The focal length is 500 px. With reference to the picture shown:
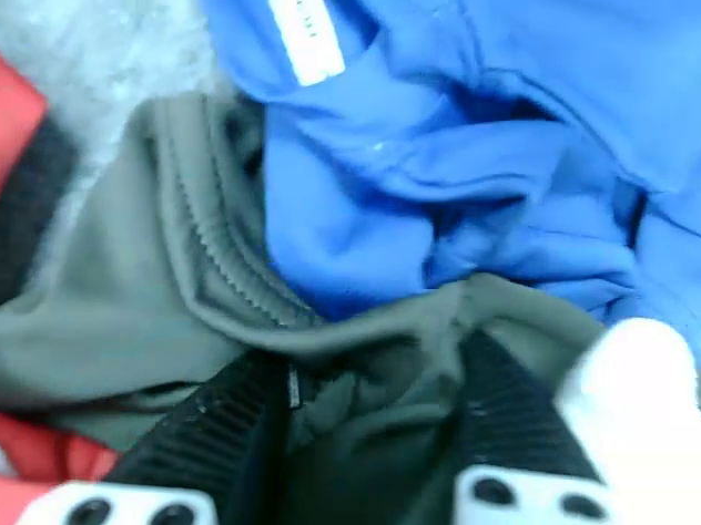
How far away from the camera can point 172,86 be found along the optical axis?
0.121m

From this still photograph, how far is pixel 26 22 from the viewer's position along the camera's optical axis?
0.112 metres

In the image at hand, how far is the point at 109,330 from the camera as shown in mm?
108

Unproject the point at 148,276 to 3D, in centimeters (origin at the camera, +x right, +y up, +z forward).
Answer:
(-4.4, -0.3, 10.8)

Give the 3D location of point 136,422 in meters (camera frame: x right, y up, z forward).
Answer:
(-0.048, -0.036, 0.112)

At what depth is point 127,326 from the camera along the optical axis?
4.27 inches

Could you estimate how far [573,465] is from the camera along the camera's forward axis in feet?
0.271

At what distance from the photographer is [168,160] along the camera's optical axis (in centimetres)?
10.7

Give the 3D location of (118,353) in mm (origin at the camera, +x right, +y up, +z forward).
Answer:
(-50, -20, 108)

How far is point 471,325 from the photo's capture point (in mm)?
117

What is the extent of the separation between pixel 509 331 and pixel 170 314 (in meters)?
0.077

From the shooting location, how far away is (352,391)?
114 mm

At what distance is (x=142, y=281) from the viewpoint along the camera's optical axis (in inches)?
4.26
